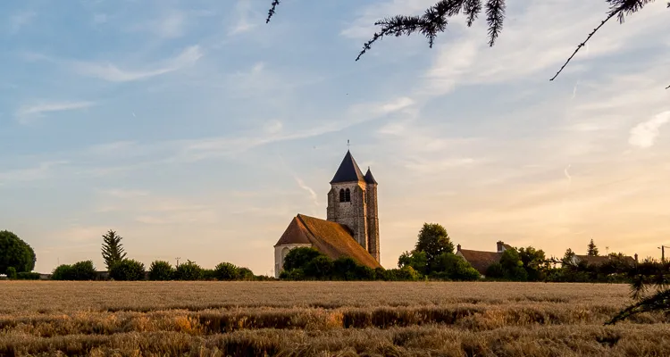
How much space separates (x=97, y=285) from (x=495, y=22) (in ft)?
106

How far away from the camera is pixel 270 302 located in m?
17.0

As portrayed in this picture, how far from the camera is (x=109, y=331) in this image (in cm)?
1046

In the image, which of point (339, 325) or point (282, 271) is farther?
point (282, 271)

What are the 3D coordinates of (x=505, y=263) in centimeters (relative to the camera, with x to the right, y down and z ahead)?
(1883, 944, 7019)

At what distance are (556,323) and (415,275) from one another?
136 ft

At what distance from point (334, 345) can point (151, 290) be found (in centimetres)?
1953

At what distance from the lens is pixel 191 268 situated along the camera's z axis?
4431 centimetres

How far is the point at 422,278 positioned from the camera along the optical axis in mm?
56594

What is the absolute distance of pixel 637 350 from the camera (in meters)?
7.71

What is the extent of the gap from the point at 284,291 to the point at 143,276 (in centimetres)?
2291

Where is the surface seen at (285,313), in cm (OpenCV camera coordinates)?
(-95, 258, 1209)

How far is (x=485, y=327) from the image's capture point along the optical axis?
11.3 meters

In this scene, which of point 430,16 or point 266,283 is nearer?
point 430,16

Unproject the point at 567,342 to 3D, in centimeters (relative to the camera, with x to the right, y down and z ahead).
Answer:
(315, 222, 860)

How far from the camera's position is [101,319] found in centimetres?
1114

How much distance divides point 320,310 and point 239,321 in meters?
2.06

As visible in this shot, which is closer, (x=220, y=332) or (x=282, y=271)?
(x=220, y=332)

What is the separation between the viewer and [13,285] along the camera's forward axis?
3394 cm

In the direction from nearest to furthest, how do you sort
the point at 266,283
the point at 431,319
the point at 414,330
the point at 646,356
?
the point at 646,356, the point at 414,330, the point at 431,319, the point at 266,283

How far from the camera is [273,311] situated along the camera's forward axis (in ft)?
40.8

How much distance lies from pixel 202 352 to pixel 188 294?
14.8 meters

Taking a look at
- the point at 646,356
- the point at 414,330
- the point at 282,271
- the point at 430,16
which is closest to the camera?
the point at 430,16
